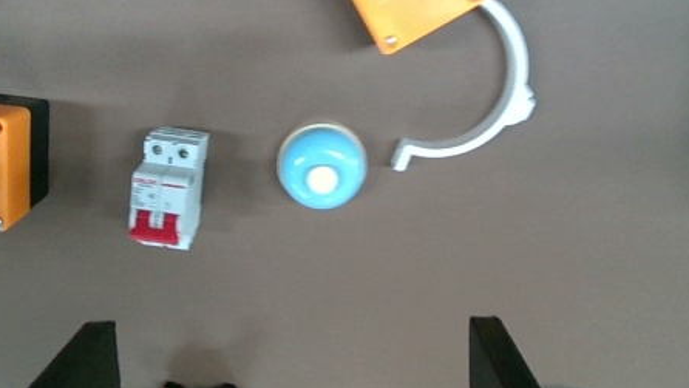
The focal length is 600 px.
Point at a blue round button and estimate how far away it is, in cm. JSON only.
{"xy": [320, 159], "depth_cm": 41.0}
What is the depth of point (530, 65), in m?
0.435
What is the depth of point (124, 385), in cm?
49.0
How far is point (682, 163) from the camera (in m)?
0.453
